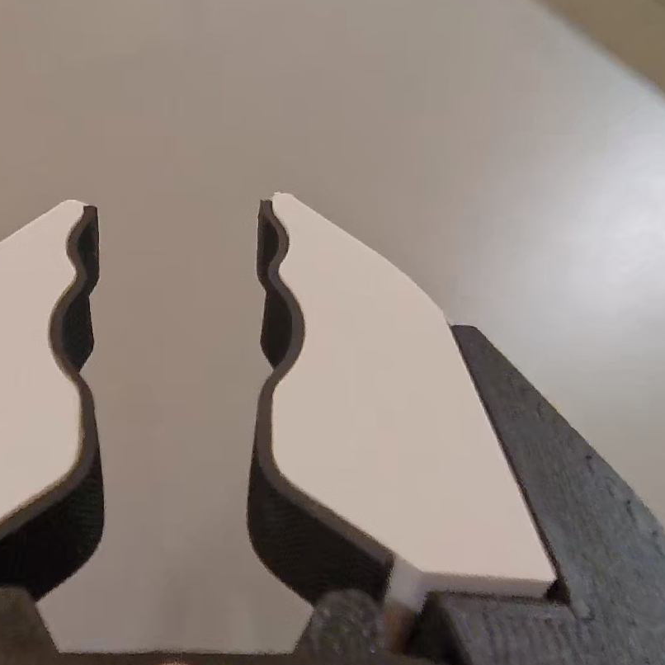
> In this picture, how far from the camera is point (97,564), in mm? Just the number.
186
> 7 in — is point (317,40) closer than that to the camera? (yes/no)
No.
